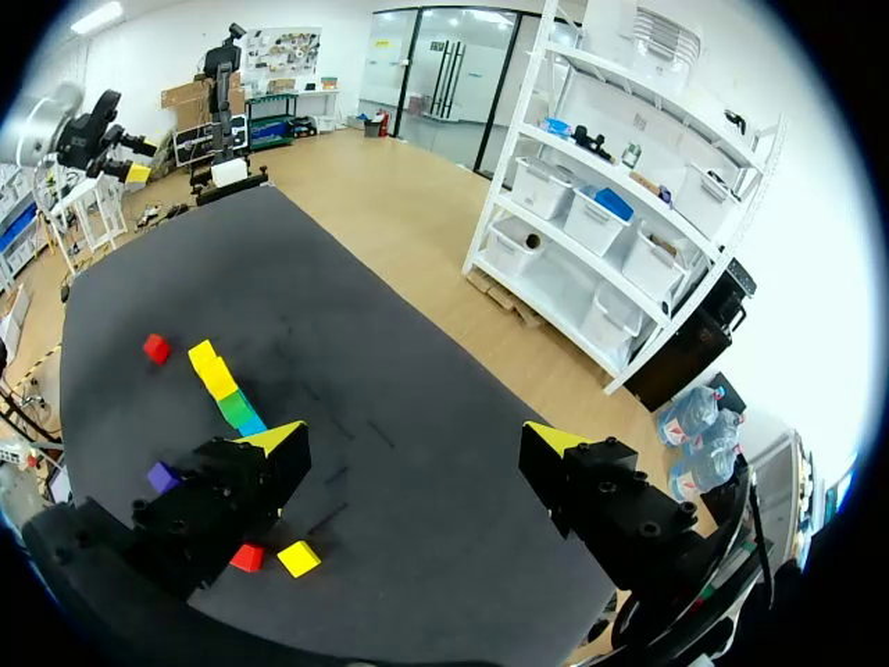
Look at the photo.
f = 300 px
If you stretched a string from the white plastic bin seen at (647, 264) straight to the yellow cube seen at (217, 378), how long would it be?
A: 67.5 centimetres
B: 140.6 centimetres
B
